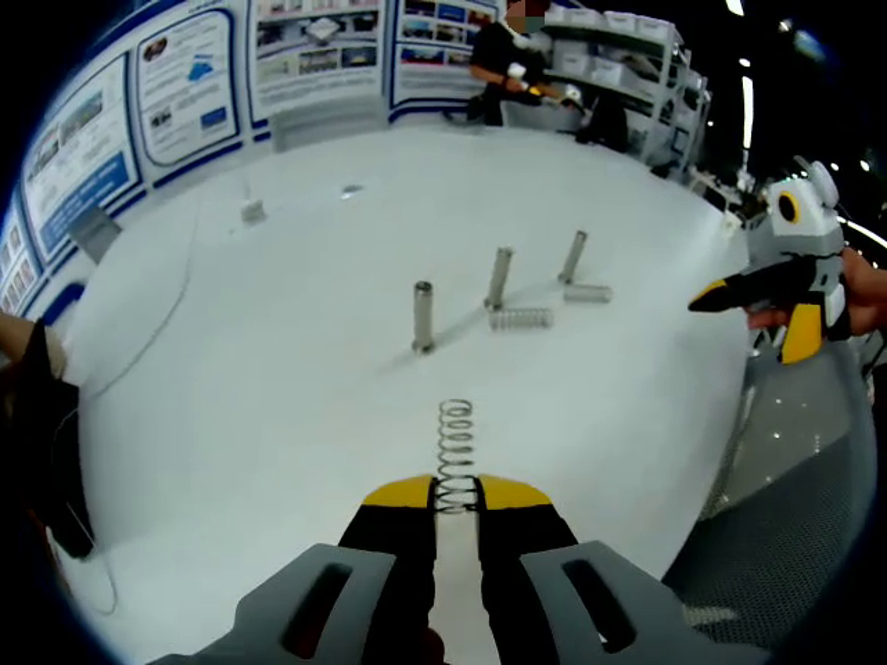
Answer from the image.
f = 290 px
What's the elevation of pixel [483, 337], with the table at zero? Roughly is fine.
It's 0 inches up.

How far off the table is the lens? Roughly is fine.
It's 7 inches up.

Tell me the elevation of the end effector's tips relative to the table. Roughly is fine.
The drop is 2 inches.

